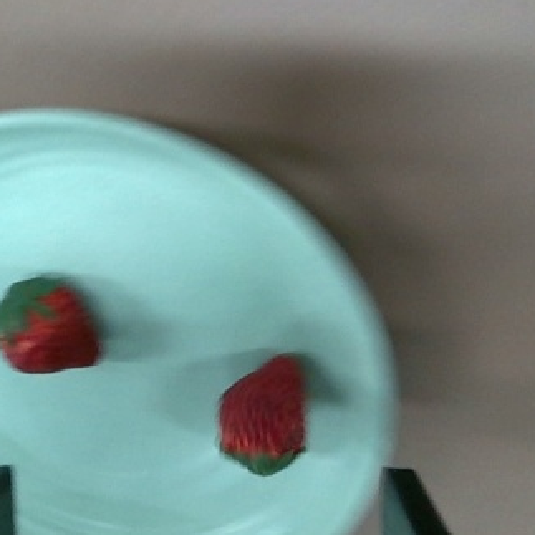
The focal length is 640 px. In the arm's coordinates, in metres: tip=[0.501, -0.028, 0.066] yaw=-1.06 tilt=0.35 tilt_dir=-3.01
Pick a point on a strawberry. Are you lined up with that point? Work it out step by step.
Strawberry: at (262, 406)
Spot straight below the gripper: (234, 349)
Offset right in the image ≈ 0.012 m
Offset up in the image ≈ -0.005 m
Image right, in the arm's axes = (cos(yaw), sin(yaw)) = (cos(-1.06), sin(-1.06)) = (0.489, -0.872)
Image up, in the arm's axes = (-sin(yaw), cos(yaw)) = (0.872, 0.489)
Move = offset right * image right + offset up * image up = 0.012 * (0.489, -0.872) + (-0.005) * (0.872, 0.489) = (0.002, -0.013) m
Goal = tip + move = (0.501, -0.028) + (0.002, -0.013) = (0.503, -0.041) m
Length of the move = sqrt(0.002^2 + (-0.013)^2) = 0.013 m
Lined up (within 0.02 m)? 0.013 < 0.02, so yes
